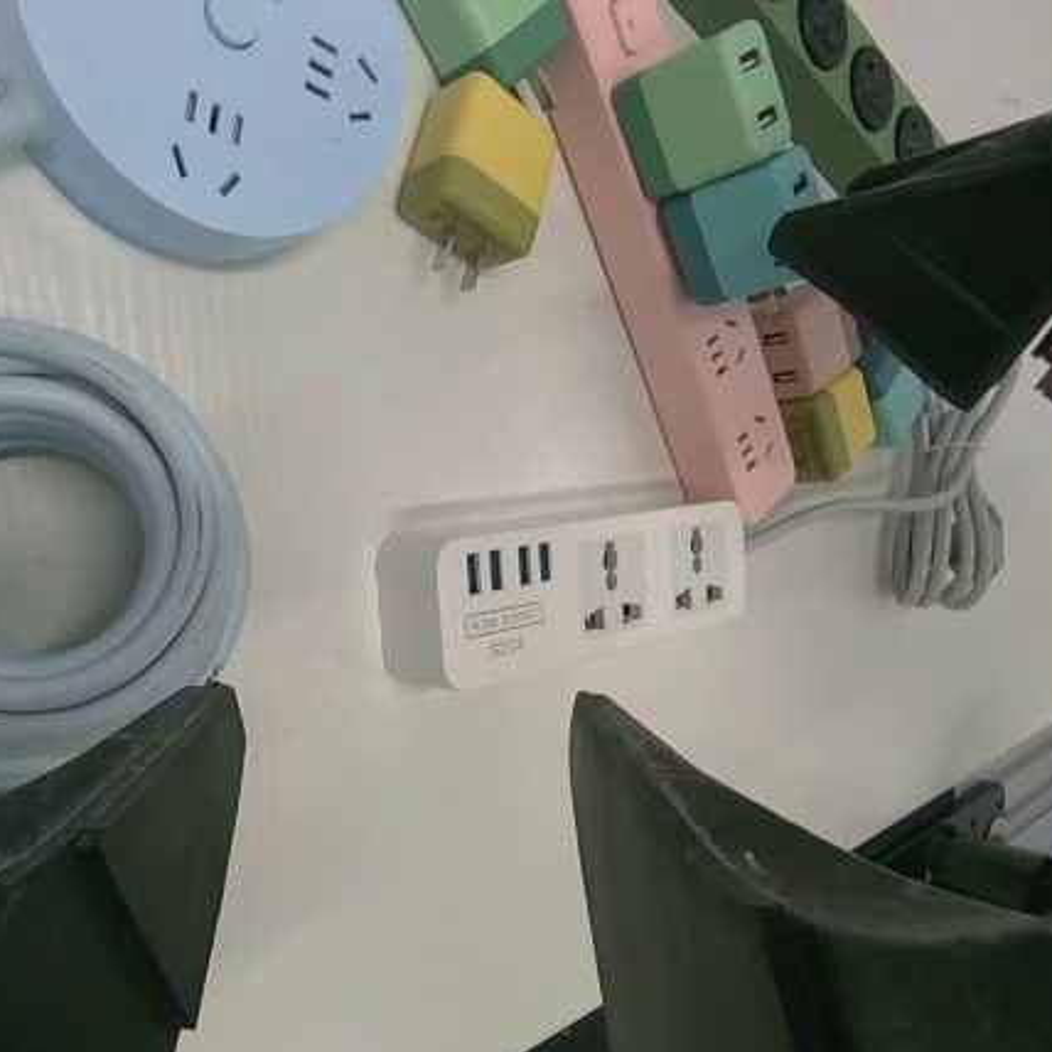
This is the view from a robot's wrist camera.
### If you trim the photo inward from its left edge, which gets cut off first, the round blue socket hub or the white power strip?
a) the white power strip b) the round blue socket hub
b) the round blue socket hub

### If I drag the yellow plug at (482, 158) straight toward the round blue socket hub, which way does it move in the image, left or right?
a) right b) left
b) left

